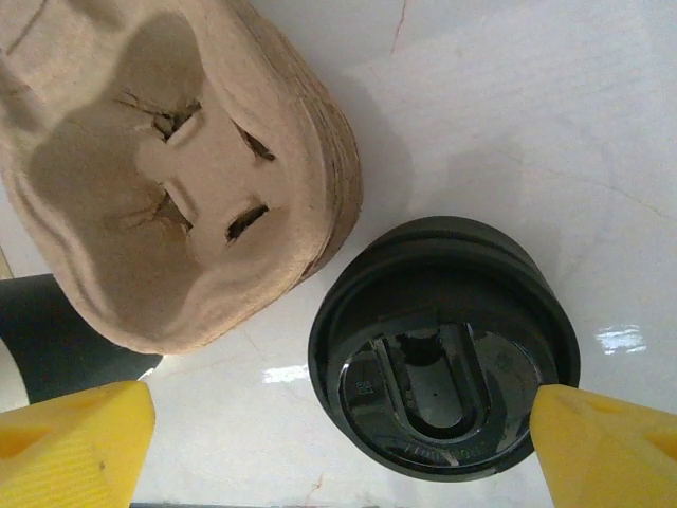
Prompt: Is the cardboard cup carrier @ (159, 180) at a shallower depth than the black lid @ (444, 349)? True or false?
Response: false

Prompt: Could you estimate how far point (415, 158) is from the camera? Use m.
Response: 0.177 m

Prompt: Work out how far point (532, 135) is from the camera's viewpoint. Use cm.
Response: 16.1 cm

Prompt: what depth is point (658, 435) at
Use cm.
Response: 7.0 cm

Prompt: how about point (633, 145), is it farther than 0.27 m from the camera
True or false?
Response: false

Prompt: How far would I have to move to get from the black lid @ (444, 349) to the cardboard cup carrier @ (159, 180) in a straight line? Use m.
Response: 0.128 m

